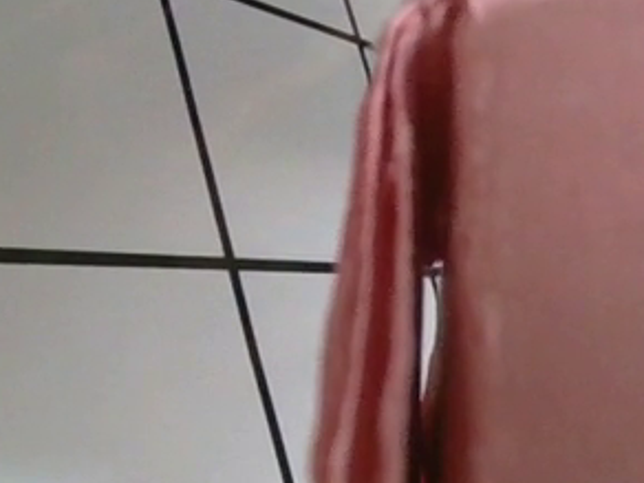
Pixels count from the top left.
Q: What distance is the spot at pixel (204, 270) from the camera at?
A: 245 mm
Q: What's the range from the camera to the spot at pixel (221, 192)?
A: 263 mm
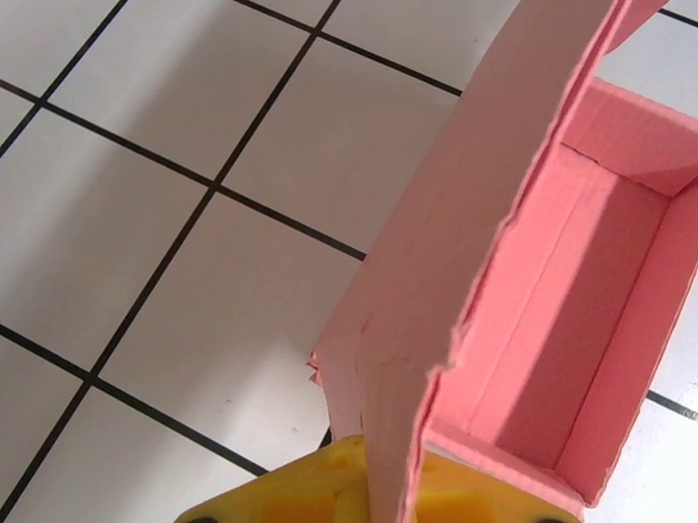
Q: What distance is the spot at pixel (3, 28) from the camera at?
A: 270 mm
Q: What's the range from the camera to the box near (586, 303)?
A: 219 mm
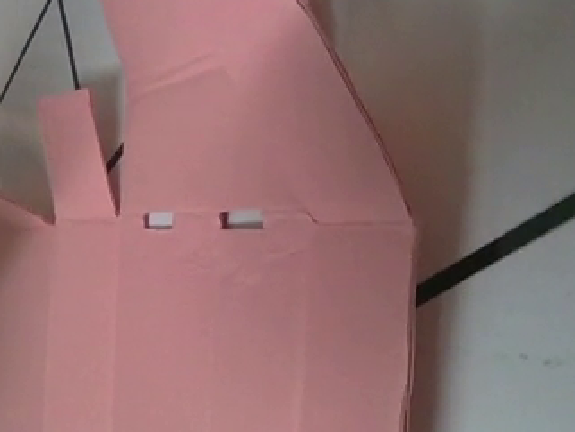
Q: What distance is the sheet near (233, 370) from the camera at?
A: 189 mm
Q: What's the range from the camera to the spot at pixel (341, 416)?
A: 156 mm
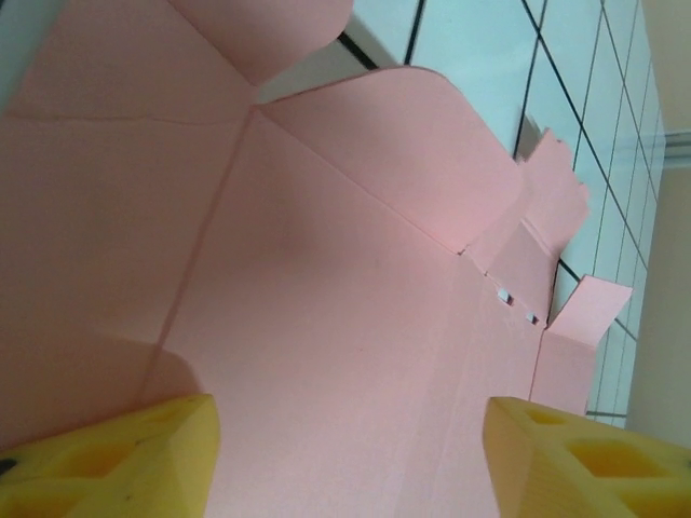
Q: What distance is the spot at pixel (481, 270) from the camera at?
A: 203 mm
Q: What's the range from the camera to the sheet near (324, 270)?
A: 127 mm
